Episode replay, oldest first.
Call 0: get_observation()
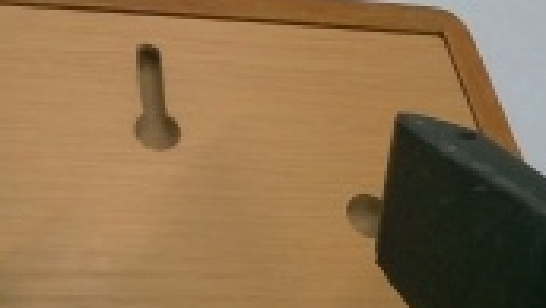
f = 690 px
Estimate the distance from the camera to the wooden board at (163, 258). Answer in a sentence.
The camera sees the wooden board at (163, 258) at a depth of 12.9 cm.
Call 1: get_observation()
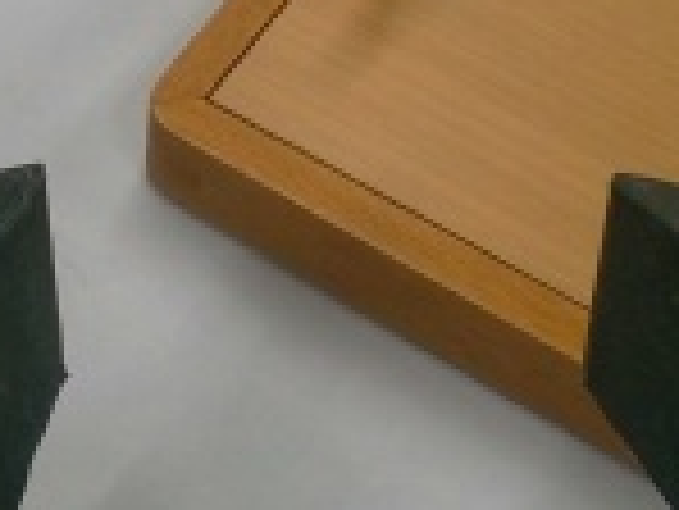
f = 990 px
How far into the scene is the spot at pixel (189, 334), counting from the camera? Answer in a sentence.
The camera is separated from the spot at pixel (189, 334) by 15.9 cm.
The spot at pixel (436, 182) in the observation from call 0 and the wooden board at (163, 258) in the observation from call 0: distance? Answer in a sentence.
Taking depth into account, the spot at pixel (436, 182) in the observation from call 0 and the wooden board at (163, 258) in the observation from call 0 are 5.4 cm apart.
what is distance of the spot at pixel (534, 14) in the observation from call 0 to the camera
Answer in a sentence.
The spot at pixel (534, 14) in the observation from call 0 lies at roughly 24.1 cm from the camera.
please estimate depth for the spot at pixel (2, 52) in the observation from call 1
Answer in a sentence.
The spot at pixel (2, 52) in the observation from call 1 lies at roughly 18.1 cm from the camera.
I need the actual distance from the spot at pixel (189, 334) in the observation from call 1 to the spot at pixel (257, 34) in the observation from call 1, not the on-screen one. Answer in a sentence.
A straight line from the spot at pixel (189, 334) in the observation from call 1 to the spot at pixel (257, 34) in the observation from call 1 would be 5.2 cm long.
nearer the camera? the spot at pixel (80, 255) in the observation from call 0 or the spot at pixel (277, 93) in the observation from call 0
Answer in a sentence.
Looking at the spot at pixel (80, 255) in the observation from call 0 and the spot at pixel (277, 93) in the observation from call 0, what sits nearer the lens is the spot at pixel (80, 255) in the observation from call 0.
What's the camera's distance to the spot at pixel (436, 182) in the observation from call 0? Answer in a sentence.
The spot at pixel (436, 182) in the observation from call 0 has a depth from the camera of 9.9 cm.
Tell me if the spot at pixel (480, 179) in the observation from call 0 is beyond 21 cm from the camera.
nope
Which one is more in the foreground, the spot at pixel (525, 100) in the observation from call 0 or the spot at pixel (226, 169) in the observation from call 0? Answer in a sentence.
Checking the spot at pixel (525, 100) in the observation from call 0 against the spot at pixel (226, 169) in the observation from call 0, the one with less depth is the spot at pixel (226, 169) in the observation from call 0.
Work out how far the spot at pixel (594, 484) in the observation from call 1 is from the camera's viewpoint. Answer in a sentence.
The z-distance from the camera to the spot at pixel (594, 484) in the observation from call 1 is 15.9 cm.
